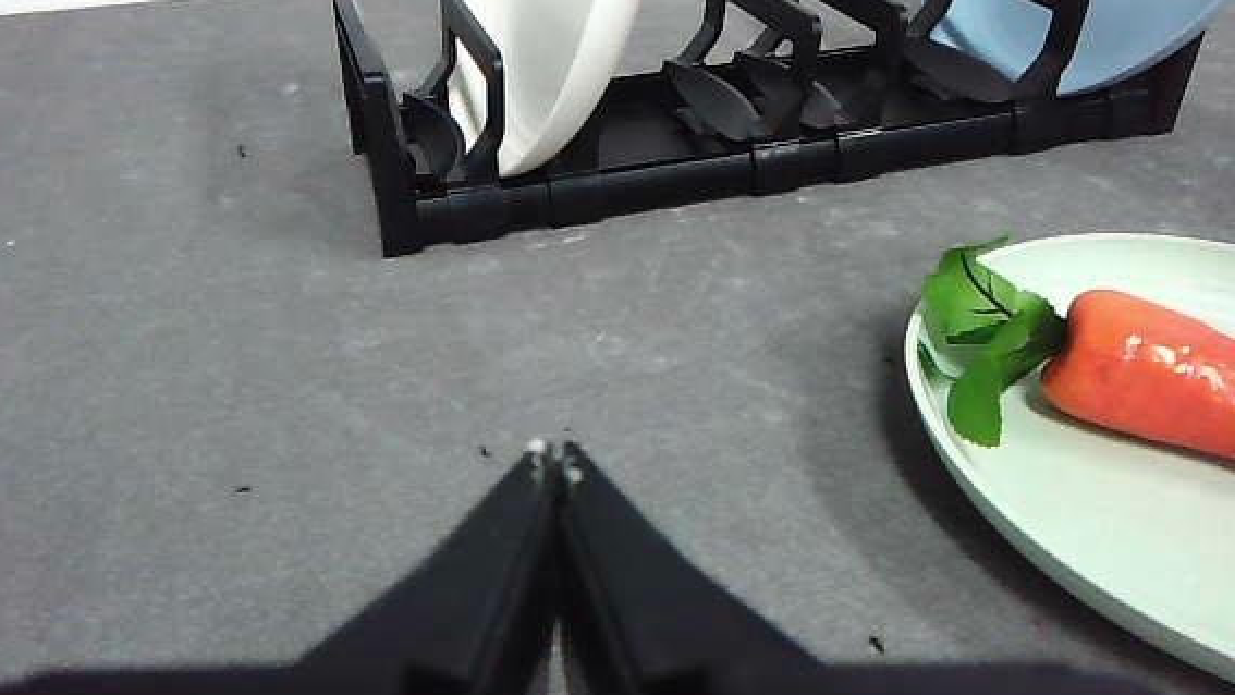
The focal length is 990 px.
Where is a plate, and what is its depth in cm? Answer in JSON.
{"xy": [1127, 519], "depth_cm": 28.2}
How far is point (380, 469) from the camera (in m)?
0.31
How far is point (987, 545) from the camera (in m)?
0.28
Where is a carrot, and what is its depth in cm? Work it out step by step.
Position in the image: (1144, 371)
Edge pixels: (1132, 433), (1171, 310)
Span in the image = √((1171 − 1132)² + (433 − 310)²) = 129 px
True span ≈ 3.9 cm
Distance = focal length × true span / span in the image = 990 × 3.9 / 129 = 29.9 cm
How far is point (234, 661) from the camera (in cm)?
24.9
